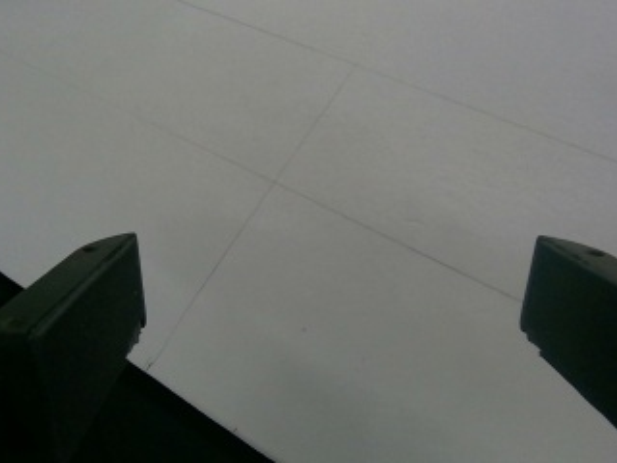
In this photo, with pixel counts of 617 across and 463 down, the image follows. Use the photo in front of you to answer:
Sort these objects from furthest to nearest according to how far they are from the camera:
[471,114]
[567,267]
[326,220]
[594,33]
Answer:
[594,33] → [471,114] → [326,220] → [567,267]

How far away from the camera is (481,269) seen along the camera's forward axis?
193 millimetres

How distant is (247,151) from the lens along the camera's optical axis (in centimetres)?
22.6

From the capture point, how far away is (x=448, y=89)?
9.37 inches

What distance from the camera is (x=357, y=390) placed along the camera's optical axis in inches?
6.81

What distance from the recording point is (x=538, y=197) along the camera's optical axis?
207 millimetres

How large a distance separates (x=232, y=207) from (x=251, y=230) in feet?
0.055

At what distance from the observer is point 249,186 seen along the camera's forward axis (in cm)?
21.7

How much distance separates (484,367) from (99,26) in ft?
0.996

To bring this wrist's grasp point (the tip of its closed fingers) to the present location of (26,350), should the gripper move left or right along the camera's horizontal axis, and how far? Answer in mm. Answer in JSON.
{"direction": "left", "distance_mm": 43}

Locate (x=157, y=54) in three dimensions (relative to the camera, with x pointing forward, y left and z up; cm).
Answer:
(25.9, 9.5, 11.1)

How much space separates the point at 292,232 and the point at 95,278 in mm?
136

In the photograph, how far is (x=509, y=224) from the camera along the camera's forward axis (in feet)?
0.662

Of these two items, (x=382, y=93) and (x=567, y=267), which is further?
(x=382, y=93)

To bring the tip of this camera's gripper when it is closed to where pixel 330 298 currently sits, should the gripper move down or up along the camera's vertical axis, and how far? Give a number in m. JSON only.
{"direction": "down", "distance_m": 0.024}

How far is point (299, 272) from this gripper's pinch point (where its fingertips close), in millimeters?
84

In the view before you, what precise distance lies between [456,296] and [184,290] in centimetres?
12.4

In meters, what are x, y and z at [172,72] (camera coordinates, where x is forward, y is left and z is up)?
(0.253, 0.083, 0.097)

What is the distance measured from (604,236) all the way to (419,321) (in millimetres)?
97

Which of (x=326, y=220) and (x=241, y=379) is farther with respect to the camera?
(x=326, y=220)

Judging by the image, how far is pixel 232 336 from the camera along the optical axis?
7.26 inches

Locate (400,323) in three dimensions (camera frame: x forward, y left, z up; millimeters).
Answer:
(184, -40, -40)

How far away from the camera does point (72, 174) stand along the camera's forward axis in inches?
8.83

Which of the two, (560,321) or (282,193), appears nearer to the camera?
(560,321)

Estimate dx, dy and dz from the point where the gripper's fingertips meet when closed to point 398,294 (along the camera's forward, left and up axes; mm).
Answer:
(77, -36, -22)

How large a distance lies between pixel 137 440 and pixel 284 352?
71mm

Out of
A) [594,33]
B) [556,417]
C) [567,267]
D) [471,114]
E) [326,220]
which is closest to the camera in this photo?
[567,267]
